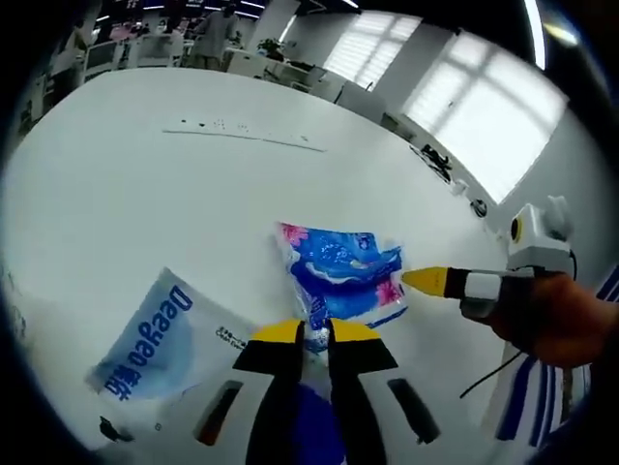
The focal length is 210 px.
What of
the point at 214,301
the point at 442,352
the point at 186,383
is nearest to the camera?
the point at 186,383

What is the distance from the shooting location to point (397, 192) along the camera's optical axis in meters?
0.428

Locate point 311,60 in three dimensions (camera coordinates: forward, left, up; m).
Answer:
(3.537, 0.083, 3.972)

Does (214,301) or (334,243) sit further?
(334,243)

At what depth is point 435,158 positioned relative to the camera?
1292 mm

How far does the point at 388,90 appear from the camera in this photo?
2400 millimetres

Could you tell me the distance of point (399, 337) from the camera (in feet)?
0.574

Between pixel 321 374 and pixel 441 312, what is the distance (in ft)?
0.681

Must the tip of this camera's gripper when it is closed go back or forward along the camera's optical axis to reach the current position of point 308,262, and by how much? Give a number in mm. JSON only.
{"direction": "forward", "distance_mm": 40}

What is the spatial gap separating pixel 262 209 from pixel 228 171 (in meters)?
0.068

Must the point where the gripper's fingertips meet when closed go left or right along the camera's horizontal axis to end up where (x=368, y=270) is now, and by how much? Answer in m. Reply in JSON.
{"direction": "right", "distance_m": 0.052}

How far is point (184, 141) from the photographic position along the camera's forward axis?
214mm

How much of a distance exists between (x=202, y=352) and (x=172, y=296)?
1.45 inches

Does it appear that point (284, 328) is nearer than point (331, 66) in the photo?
Yes

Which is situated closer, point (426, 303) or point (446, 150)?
point (426, 303)

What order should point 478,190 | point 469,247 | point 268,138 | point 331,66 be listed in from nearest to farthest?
1. point 268,138
2. point 469,247
3. point 478,190
4. point 331,66

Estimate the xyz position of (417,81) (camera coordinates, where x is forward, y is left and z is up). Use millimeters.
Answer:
(1998, -1411, 2061)

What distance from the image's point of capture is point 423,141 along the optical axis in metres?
2.139

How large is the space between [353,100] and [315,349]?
77.08 inches

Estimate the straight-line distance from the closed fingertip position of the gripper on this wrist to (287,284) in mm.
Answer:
44

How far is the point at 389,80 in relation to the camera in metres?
2.349

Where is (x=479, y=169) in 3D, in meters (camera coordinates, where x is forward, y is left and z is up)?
(1.629, -1.803, 0.680)

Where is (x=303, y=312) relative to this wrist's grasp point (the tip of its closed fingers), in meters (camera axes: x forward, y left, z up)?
(0.021, 0.007, -0.011)

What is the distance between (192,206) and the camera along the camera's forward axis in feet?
0.539

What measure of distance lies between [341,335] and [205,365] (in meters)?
0.082

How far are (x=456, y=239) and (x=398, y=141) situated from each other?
834mm

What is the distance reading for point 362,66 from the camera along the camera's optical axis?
2714 mm
